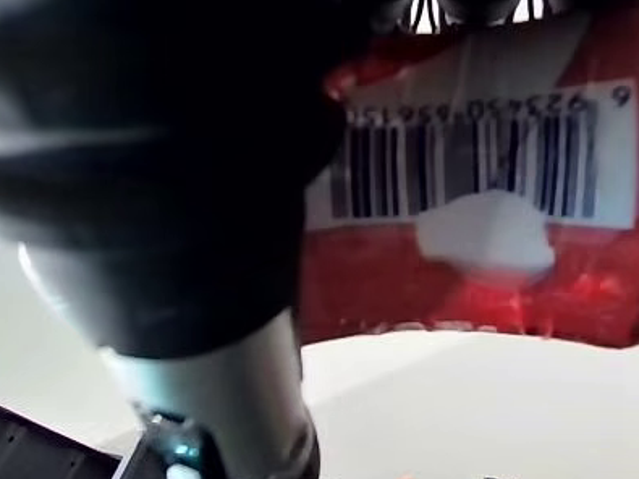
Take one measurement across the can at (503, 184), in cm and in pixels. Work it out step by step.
Real size ≈ 5.2 cm
Opposite edges: (501, 330), (506, 26)
Size in pixels = √((506 − 501)² + (330 − 26)²) = 304 px
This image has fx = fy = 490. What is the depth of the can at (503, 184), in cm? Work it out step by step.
Distance from the camera = focal length × real size / size in pixels = 490 × 5.2 / 304 = 8.4 cm
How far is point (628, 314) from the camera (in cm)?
8.3
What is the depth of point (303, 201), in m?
0.07
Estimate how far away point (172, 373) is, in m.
0.07
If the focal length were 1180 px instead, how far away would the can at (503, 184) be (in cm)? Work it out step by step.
Distance from the camera = focal length × real size / size in pixels = 1180 × 5.2 / 304 = 20.2 cm
